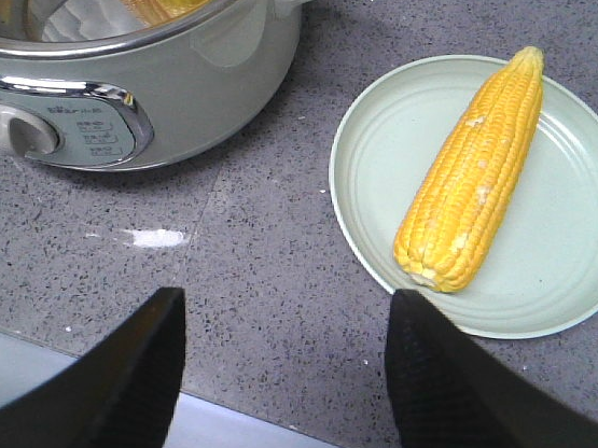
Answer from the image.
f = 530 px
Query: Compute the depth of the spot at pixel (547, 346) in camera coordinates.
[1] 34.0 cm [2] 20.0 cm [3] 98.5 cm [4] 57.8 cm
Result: [1]
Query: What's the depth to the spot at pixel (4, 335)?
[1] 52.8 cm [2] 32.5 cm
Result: [2]
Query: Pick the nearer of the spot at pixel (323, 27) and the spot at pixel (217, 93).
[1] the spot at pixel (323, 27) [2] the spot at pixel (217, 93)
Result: [2]
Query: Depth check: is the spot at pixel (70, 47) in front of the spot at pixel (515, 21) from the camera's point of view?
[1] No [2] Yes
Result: [2]
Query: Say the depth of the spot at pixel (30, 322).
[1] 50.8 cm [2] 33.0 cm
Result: [2]
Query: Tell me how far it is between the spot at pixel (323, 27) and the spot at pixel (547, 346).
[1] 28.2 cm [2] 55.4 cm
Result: [1]
